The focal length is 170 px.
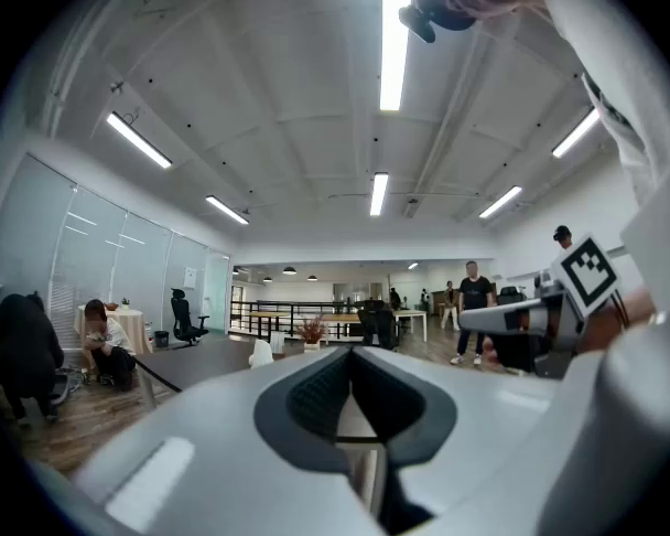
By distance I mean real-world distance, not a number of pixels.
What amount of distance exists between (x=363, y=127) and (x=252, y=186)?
9.226 ft

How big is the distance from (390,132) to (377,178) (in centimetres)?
90.9

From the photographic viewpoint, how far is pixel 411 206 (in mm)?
3695

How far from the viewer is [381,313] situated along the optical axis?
83.28 inches

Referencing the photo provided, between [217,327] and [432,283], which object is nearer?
[217,327]

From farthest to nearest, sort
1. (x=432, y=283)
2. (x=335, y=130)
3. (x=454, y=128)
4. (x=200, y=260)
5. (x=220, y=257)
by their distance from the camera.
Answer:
(x=432, y=283) → (x=220, y=257) → (x=200, y=260) → (x=335, y=130) → (x=454, y=128)

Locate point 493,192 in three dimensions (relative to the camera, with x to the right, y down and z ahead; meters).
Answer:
(3.580, -1.720, 2.648)

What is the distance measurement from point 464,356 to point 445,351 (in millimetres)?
450

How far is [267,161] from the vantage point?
2814mm

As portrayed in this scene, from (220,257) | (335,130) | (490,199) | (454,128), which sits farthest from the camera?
(220,257)

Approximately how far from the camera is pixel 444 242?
3.937 metres

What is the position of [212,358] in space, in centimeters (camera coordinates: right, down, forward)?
(-68.3, 50.3, 74.5)

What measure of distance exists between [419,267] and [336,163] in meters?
4.051

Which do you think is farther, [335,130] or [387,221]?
[387,221]

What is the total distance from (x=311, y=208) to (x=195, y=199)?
298.5 centimetres

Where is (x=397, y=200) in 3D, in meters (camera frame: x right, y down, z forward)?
(1.520, -1.673, 3.736)

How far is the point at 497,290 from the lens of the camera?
3.642 meters

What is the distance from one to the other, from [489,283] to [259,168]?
15.413 feet

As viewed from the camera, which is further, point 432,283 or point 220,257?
point 432,283

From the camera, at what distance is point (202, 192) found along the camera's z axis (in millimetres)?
3237

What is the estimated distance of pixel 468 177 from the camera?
250.2 centimetres

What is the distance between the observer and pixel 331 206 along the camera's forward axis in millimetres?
4320

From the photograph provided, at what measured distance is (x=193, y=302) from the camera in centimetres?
325.5
